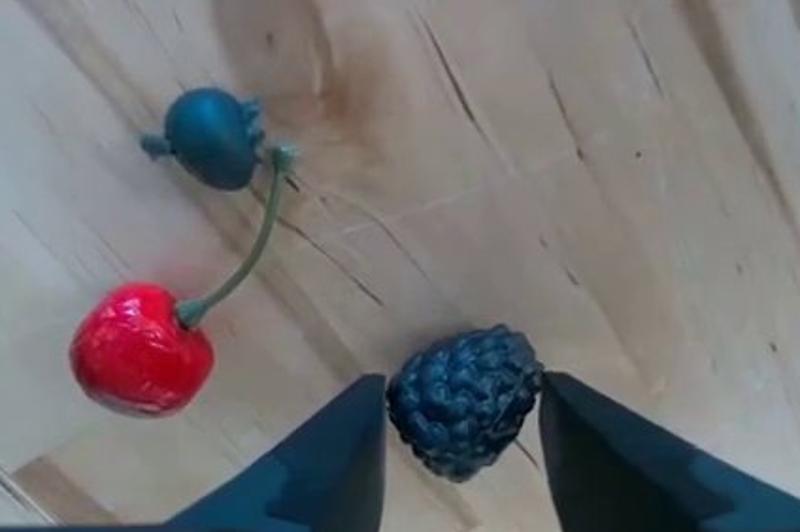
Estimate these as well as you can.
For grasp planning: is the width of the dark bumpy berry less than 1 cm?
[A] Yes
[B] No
[B]
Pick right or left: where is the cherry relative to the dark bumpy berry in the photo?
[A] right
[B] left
[B]
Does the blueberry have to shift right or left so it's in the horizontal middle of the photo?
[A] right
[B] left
[A]
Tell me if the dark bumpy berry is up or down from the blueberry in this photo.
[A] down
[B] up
[A]
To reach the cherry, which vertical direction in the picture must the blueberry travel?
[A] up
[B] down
[B]
